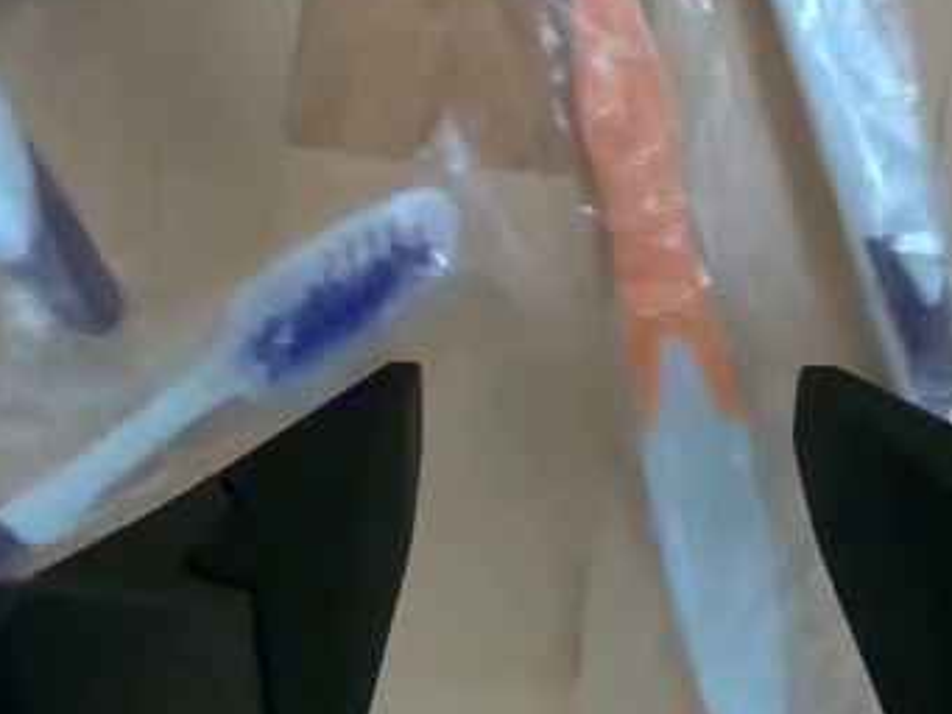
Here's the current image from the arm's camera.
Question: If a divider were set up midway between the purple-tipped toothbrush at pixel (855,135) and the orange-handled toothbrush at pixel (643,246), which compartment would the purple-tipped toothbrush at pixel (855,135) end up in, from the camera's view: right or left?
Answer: Right

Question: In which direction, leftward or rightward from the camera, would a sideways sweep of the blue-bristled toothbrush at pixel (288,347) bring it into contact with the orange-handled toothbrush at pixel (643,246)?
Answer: Rightward

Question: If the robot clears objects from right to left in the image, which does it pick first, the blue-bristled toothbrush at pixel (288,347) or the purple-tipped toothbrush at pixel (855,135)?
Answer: The purple-tipped toothbrush

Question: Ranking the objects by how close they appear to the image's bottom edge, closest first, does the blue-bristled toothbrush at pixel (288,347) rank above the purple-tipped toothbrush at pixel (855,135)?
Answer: Yes

